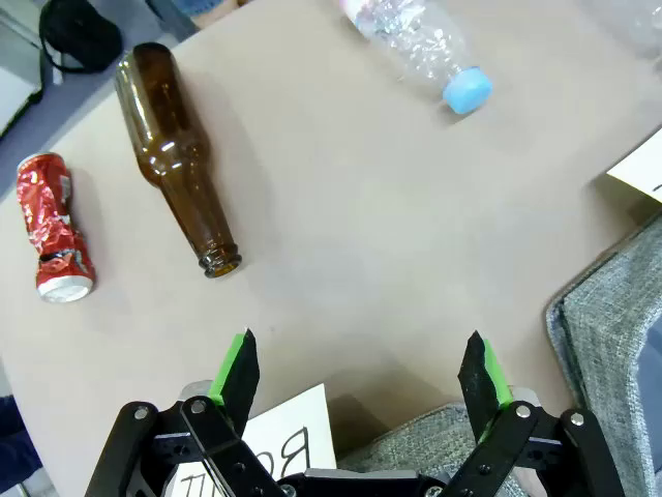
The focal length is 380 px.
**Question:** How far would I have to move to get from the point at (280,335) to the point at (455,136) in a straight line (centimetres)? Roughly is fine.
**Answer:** Looks like 17 centimetres.

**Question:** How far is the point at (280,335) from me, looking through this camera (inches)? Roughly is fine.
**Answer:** 8 inches, roughly.

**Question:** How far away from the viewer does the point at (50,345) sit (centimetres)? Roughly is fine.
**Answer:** About 22 centimetres.

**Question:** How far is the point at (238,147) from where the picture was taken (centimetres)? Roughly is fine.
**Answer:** Maybe 22 centimetres.

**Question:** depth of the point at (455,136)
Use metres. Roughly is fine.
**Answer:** Roughly 0.22 metres from the viewpoint.

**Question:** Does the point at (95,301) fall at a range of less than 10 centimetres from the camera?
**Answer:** No.

